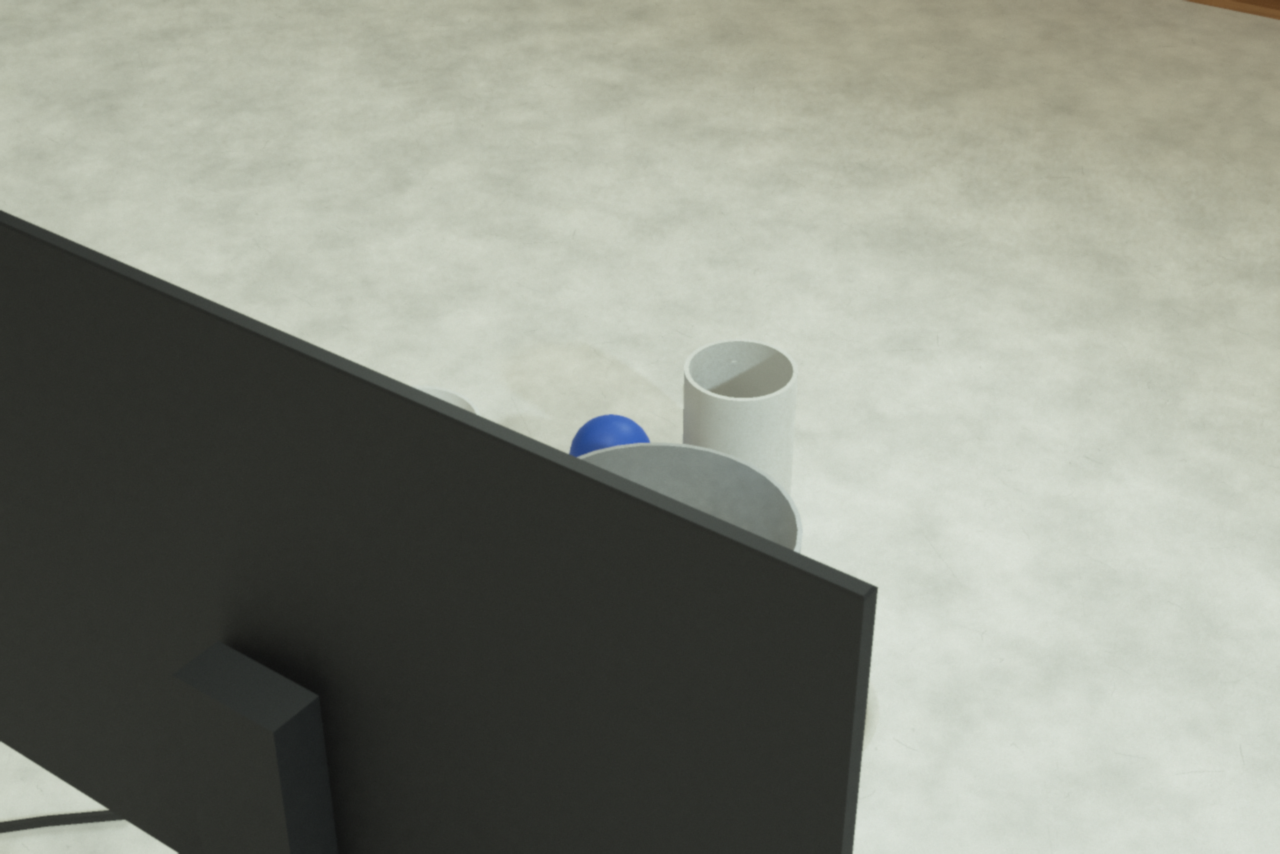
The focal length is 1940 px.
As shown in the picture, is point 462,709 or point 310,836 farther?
point 310,836

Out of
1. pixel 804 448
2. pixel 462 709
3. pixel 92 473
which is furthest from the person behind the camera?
pixel 804 448

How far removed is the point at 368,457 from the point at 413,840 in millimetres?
183

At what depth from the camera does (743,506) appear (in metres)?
1.21

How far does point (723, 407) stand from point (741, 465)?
6.0cm

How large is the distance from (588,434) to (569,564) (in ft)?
2.21

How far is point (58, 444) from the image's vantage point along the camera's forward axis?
784mm

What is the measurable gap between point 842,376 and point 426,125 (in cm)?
54.5

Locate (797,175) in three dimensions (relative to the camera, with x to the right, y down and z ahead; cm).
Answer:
(13.9, -22.2, 171.5)

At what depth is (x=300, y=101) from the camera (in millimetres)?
1835

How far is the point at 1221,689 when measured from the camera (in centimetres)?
117.0

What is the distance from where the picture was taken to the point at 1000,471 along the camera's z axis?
135.2 cm

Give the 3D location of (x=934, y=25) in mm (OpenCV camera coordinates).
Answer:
(301, -410, 1987)

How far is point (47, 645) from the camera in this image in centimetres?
87.6

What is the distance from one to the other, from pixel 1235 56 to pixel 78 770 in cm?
142.5

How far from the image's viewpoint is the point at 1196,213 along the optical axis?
1660mm

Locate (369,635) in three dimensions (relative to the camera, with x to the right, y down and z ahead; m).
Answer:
(-0.099, 0.077, 0.715)

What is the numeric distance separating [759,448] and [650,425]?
0.15 meters

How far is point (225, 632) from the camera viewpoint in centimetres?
77.6

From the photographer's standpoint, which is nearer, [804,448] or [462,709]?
[462,709]

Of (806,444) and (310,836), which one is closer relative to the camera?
(310,836)

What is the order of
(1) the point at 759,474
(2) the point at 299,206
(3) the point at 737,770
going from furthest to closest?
(2) the point at 299,206 > (1) the point at 759,474 > (3) the point at 737,770

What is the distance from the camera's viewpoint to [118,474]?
76.7cm
